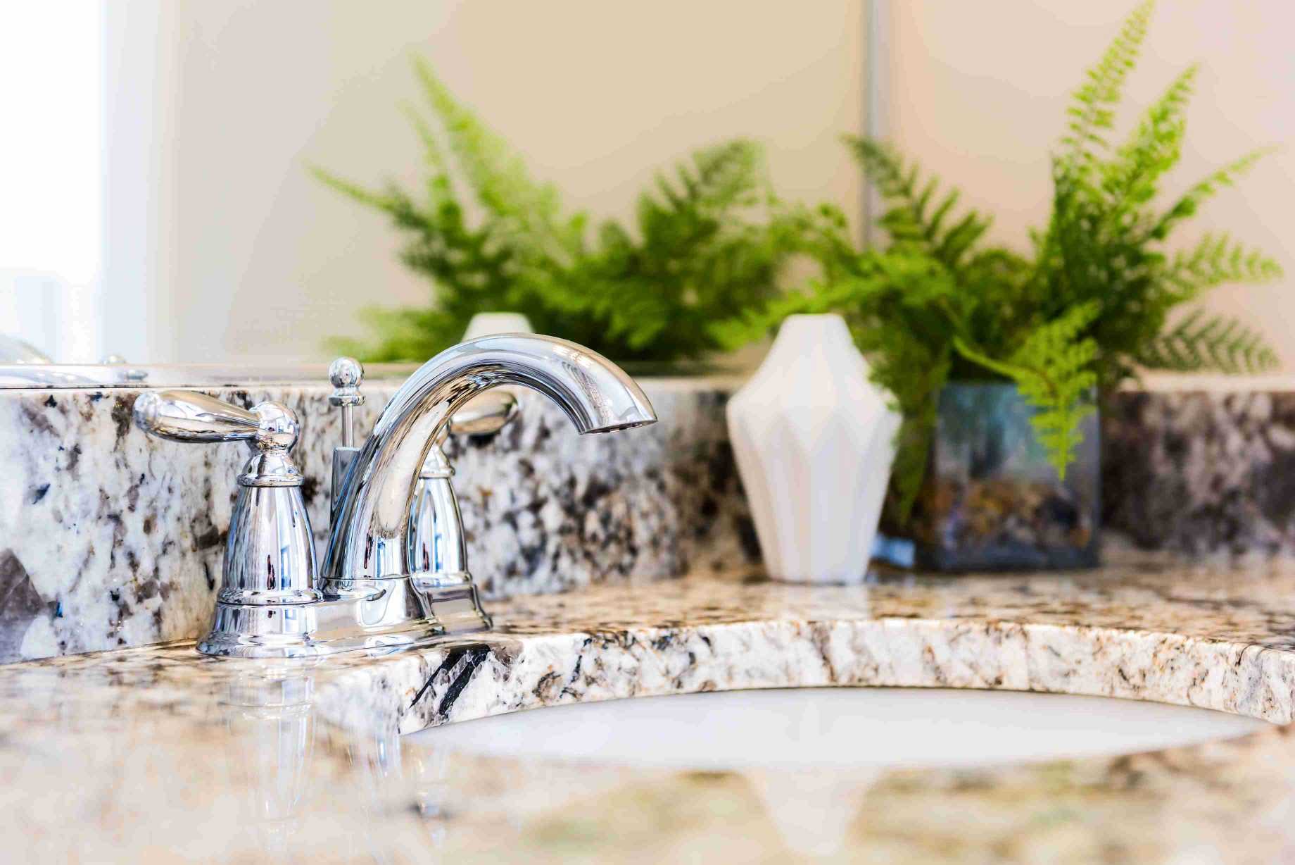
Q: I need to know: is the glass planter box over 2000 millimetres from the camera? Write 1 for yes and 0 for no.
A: 0
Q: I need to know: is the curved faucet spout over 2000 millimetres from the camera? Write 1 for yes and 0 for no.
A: 0
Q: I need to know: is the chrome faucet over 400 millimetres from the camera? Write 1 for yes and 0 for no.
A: 1
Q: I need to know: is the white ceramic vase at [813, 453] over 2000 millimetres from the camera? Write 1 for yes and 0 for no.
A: 0
